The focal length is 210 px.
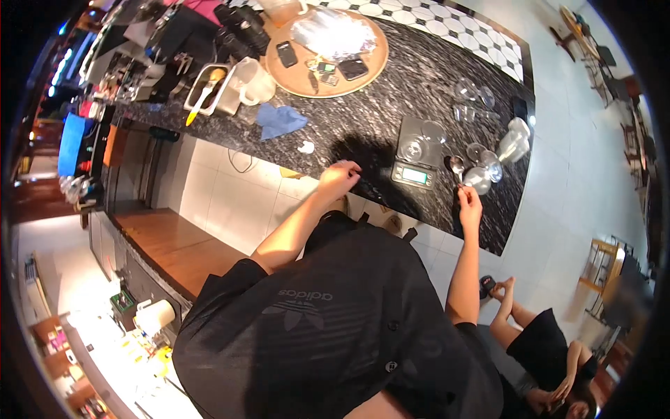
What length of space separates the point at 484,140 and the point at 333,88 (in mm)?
506

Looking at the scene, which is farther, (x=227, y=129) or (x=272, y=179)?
(x=272, y=179)

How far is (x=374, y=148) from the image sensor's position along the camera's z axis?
589 mm

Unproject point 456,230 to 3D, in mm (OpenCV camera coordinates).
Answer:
(369, 50, 579)

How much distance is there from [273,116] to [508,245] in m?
1.871

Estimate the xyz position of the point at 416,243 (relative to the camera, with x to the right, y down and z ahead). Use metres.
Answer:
(0.560, 0.200, 1.413)

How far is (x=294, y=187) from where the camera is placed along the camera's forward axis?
4.932 ft

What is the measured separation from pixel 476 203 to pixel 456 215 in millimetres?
114

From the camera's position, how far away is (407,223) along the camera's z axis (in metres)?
1.367

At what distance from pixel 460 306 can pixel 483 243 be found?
0.970ft

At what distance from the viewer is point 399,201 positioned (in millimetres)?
592

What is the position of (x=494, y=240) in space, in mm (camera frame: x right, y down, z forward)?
(517, 85, 557)

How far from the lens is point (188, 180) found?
168.3cm

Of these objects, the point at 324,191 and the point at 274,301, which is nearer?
the point at 274,301

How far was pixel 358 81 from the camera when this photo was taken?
0.565m

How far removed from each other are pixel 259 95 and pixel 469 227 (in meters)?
0.717

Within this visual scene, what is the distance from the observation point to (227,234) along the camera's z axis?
1649 millimetres

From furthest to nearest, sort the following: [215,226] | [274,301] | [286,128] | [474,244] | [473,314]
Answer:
1. [215,226]
2. [286,128]
3. [474,244]
4. [473,314]
5. [274,301]

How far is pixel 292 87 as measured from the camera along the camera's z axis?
1.891ft

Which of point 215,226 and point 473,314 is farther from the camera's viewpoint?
point 215,226

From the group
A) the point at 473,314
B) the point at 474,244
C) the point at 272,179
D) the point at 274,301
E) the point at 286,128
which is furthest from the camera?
the point at 272,179

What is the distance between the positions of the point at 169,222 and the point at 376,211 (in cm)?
194.8

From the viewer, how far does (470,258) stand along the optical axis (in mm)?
426
